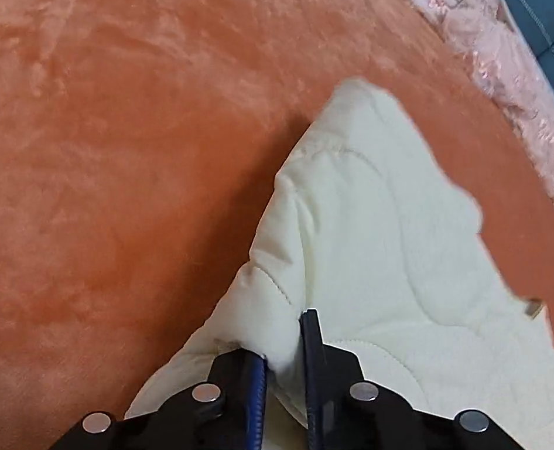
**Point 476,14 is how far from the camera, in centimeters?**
84.7 centimeters

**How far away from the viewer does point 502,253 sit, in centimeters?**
41.8 centimeters

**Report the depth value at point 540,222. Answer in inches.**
26.6 inches

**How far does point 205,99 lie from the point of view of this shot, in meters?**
0.218 meters

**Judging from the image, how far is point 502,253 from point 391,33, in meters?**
0.425 meters

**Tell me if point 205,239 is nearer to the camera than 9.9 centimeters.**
no

